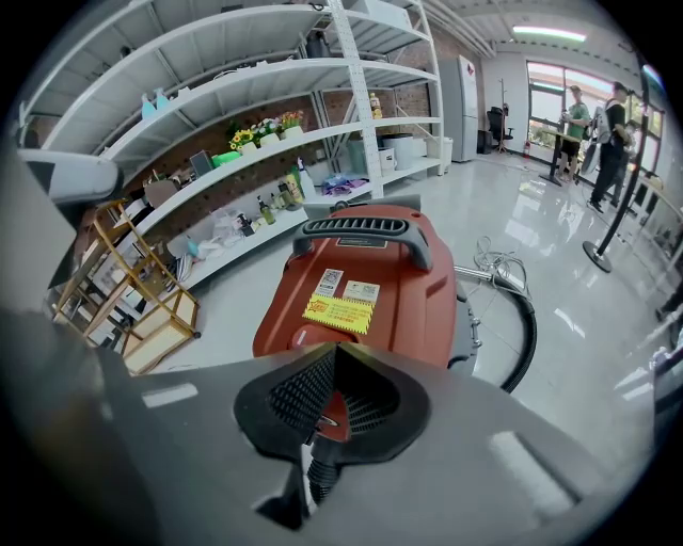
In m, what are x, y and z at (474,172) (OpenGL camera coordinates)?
(1.612, 1.195, -1.425)

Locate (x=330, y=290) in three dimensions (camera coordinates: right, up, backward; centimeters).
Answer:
(-1.0, -1.8, -14.3)

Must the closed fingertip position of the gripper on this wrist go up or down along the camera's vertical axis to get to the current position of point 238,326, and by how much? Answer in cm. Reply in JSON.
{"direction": "down", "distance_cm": 20.8}

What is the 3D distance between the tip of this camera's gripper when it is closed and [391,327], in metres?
0.045

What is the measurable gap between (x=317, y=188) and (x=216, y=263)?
3.054ft

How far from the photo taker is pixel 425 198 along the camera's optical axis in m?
1.095

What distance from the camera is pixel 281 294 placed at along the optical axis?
155 mm

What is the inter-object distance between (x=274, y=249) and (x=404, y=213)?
98.4cm

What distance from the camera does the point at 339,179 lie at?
3.320 feet

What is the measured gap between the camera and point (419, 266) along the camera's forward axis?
132mm

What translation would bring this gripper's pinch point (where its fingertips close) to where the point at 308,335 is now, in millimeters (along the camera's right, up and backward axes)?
(-18, 2, -13)

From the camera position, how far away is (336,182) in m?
1.002

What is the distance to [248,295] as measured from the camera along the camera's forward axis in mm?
772

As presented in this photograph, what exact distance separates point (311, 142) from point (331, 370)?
1.660 m

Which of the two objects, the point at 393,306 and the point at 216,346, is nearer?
the point at 393,306

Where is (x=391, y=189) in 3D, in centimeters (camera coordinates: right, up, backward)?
(45.4, 74.1, -133.0)

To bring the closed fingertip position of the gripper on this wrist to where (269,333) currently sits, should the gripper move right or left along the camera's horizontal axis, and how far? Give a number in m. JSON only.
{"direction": "left", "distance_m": 0.056}

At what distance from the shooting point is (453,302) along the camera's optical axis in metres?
0.128

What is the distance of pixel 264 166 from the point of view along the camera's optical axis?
3.679 ft

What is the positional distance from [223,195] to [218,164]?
568 mm

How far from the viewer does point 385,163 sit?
1.013 metres

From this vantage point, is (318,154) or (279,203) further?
(318,154)

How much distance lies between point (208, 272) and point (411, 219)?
103.9 cm

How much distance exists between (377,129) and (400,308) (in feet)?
6.629

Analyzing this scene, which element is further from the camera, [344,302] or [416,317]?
[344,302]

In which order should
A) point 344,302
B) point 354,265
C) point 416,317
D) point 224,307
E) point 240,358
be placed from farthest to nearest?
point 224,307
point 240,358
point 354,265
point 344,302
point 416,317

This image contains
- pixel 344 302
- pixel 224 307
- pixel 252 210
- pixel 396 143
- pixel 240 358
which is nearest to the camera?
pixel 344 302
